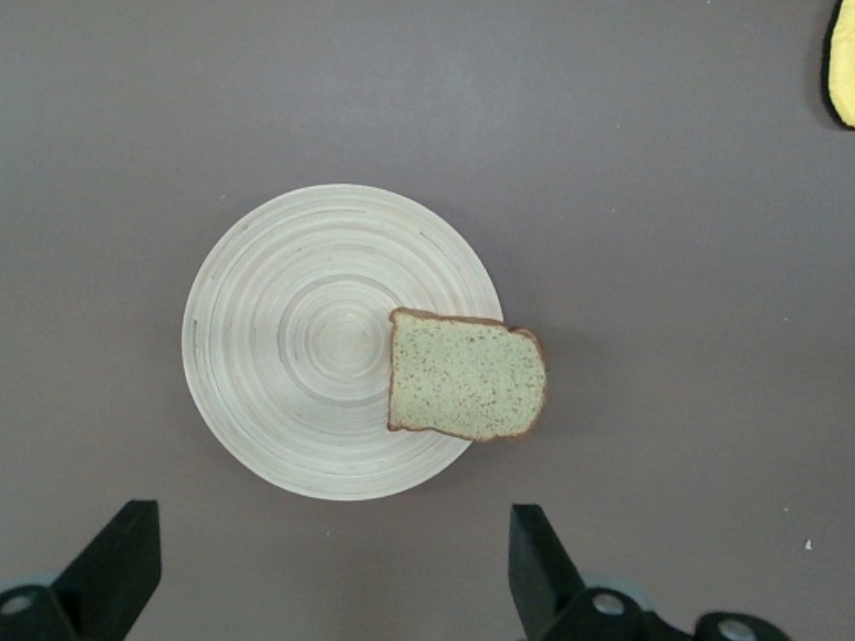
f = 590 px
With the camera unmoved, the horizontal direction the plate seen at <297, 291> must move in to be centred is right.
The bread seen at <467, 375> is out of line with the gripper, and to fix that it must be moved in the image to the left.
